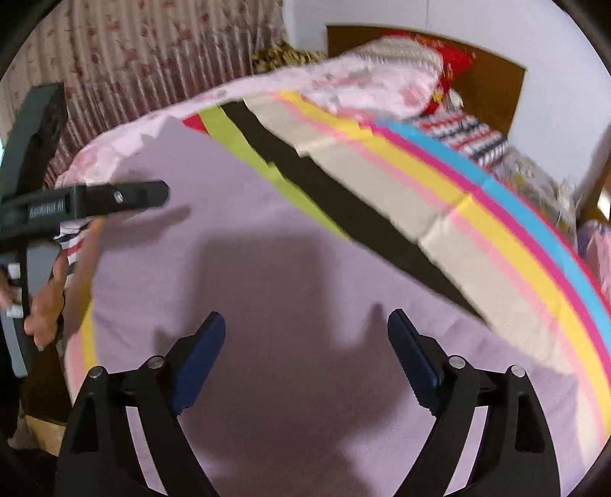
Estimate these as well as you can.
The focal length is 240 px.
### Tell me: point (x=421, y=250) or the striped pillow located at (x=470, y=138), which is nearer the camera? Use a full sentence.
Checking point (x=421, y=250) against the striped pillow located at (x=470, y=138), the one with less depth is point (x=421, y=250).

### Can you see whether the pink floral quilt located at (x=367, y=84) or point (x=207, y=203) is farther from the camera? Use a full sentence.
In this photo, of the pink floral quilt located at (x=367, y=84) and point (x=207, y=203), the more distant one is the pink floral quilt located at (x=367, y=84).

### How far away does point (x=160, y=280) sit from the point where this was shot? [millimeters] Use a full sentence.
As far as I can tell, point (x=160, y=280) is 162 millimetres from the camera.

